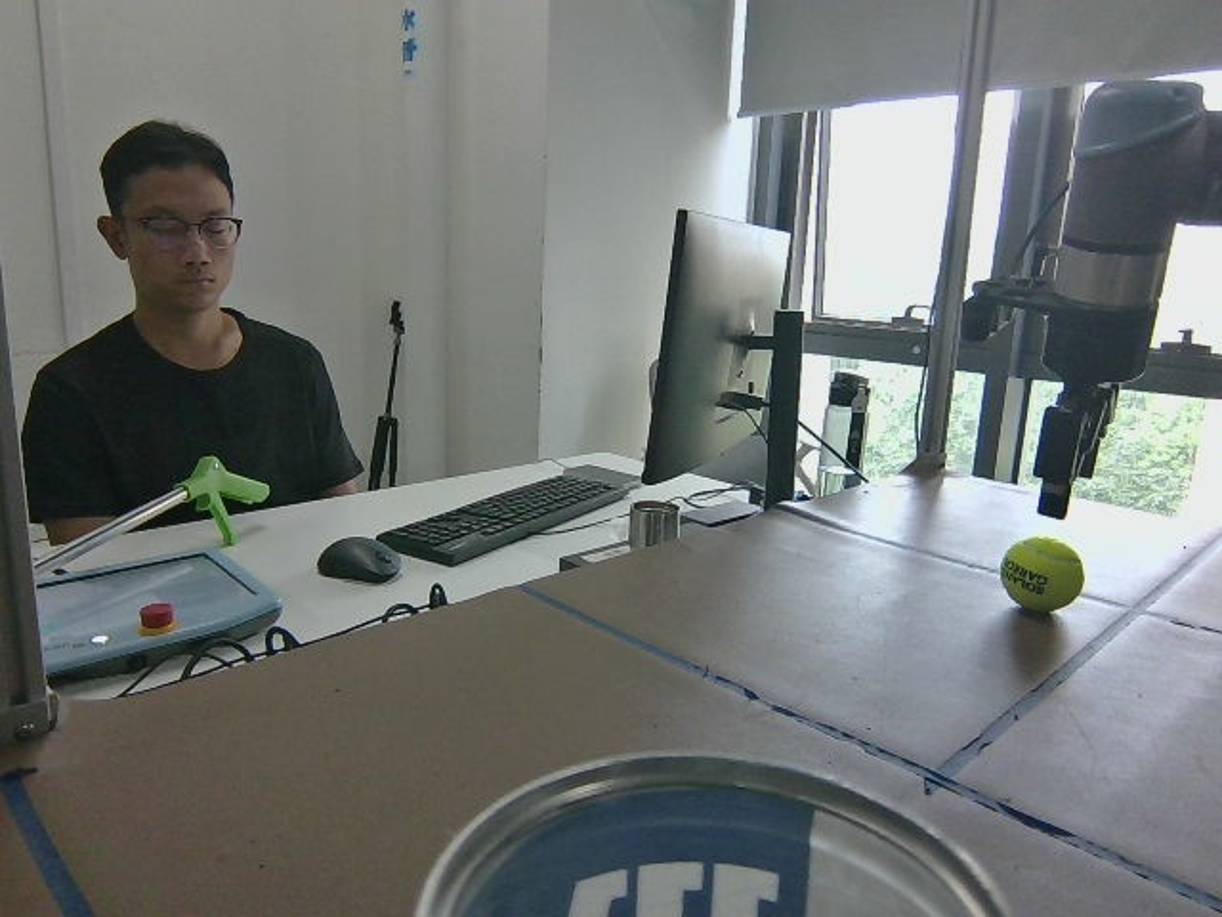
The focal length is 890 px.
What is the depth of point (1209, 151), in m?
0.569
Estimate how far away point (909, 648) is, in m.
0.707
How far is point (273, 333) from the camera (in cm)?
137.6
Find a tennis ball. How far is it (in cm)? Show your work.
Position in the image: (1041, 568)
Opposite edges: (1042, 537), (1042, 612)
Size in the image = 612 − 537 = 75 px
Actual size ≈ 6.5 cm
Distance = focal length × actual size ÷ size in the image = 890 × 6.5 ÷ 75 = 77.1 cm
